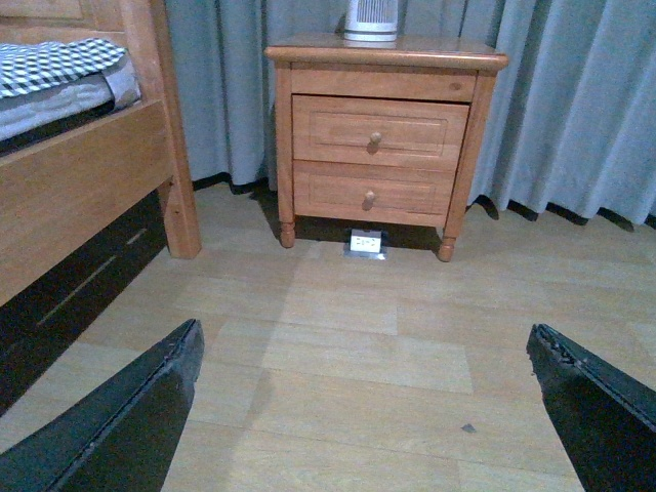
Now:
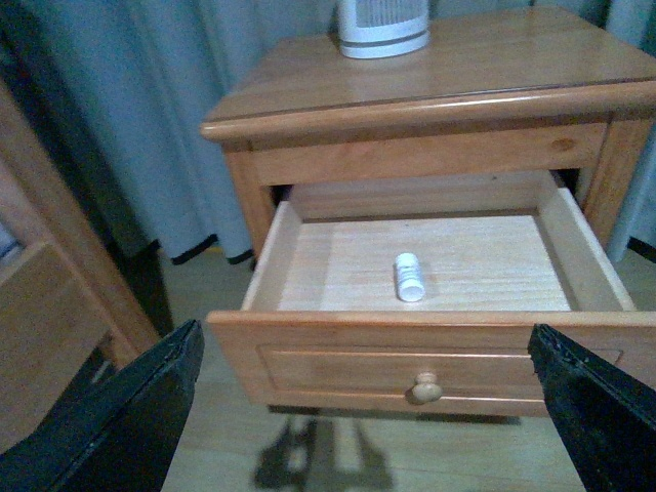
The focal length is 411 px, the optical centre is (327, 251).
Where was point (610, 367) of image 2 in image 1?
on the gripper
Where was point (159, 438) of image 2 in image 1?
on the gripper
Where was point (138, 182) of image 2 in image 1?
hidden
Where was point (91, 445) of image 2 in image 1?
on the gripper
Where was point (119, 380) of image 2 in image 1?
on the gripper
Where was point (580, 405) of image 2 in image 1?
on the gripper
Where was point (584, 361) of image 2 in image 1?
on the gripper
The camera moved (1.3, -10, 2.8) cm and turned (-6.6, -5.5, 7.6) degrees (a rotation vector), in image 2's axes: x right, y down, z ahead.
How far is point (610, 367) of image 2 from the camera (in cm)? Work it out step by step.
In image 1: it moves with the camera, so can't triangulate
Depth by eye: about 8.2 cm
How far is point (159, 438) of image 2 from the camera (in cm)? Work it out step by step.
In image 1: it moves with the camera, so can't triangulate
Depth by eye: about 8.1 cm
